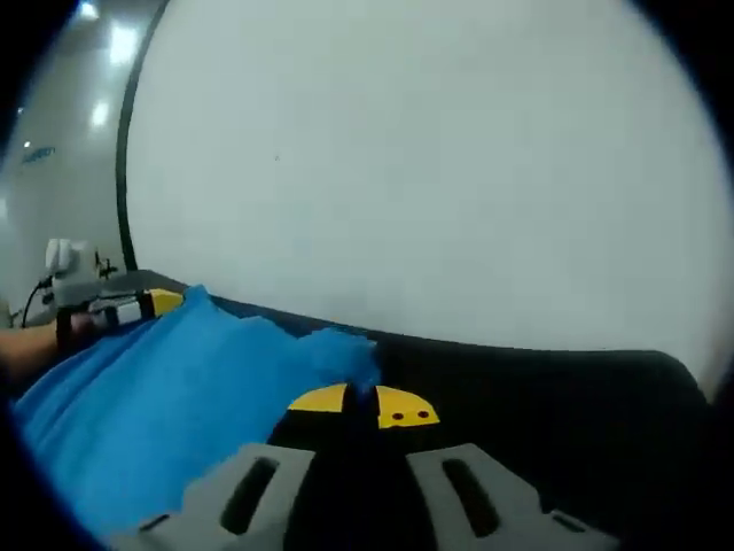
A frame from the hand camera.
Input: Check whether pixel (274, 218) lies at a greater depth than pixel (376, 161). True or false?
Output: True.
